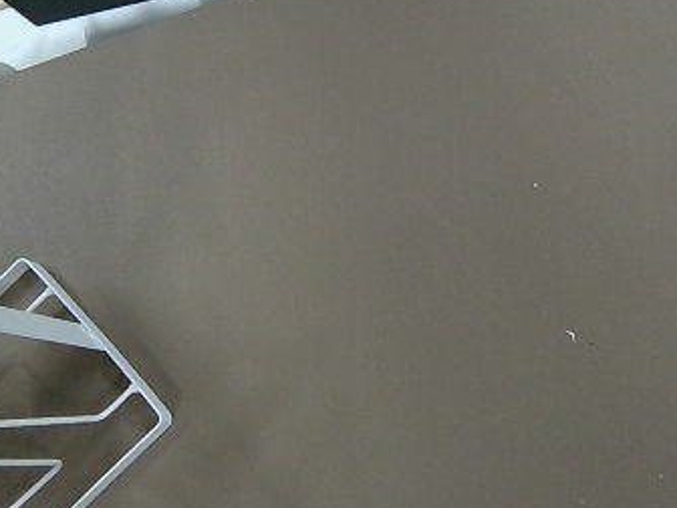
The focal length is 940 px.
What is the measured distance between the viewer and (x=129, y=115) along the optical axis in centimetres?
57.9

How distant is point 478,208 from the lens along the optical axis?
20.59 inches

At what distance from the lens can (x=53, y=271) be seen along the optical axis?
57.1 centimetres

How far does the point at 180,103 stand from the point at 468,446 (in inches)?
10.37

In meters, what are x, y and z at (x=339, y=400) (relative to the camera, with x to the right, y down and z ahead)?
(0.001, 0.080, 0.520)

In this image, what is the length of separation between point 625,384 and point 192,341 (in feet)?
0.79

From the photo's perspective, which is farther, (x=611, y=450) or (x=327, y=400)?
(x=327, y=400)

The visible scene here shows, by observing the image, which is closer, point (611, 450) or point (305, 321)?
point (611, 450)

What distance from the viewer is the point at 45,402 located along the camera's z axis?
55.6 cm

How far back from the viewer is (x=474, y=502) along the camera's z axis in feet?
1.62

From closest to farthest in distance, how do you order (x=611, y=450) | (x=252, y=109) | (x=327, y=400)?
(x=611, y=450)
(x=327, y=400)
(x=252, y=109)

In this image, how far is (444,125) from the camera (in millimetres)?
536

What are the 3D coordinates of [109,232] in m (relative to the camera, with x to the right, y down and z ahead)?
(-0.133, -0.013, 0.568)

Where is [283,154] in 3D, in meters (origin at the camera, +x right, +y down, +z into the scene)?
(-0.032, -0.059, 0.554)

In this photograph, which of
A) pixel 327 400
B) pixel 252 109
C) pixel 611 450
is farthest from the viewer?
pixel 252 109

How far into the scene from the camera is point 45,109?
1.941 feet

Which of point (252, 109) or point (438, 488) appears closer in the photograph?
point (438, 488)

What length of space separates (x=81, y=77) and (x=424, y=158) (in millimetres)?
220

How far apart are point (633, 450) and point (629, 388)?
1.26 inches

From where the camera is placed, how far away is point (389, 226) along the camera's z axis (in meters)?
0.53

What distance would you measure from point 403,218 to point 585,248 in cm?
10.3

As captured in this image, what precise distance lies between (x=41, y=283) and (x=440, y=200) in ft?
0.78

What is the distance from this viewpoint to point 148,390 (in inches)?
21.22
